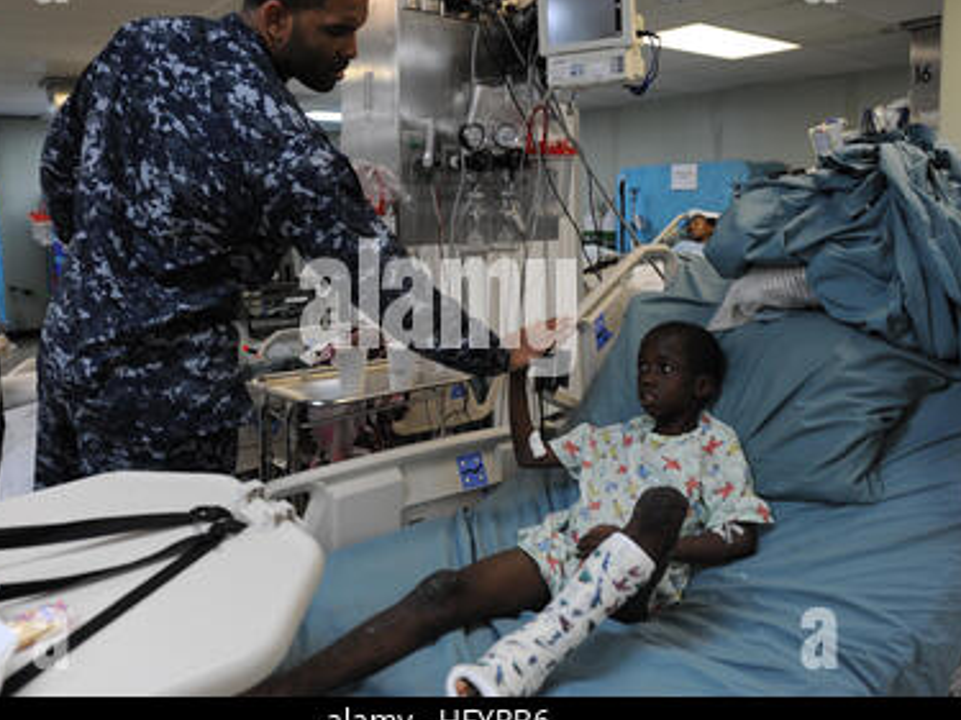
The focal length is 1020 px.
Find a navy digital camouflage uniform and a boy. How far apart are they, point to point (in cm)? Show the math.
Navy digital camouflage uniform: pixel (180, 244), depth ≈ 167.5 cm
Boy: pixel (580, 529), depth ≈ 198.6 cm
Offset in the image plane ≈ 87.9 cm
Depth offset = 198.6 - 167.5 = 31.1 cm
Distance = sqrt(offset in the image plane^2 + depth offset^2) = sqrt(87.9^2 + 31.1^2) = 93.2 cm
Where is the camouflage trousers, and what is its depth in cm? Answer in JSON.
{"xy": [126, 429], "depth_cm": 175.4}
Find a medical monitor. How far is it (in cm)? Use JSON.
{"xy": [588, 11], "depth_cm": 278.7}
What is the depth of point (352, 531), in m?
2.02
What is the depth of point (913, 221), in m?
1.98
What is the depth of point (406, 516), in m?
2.15
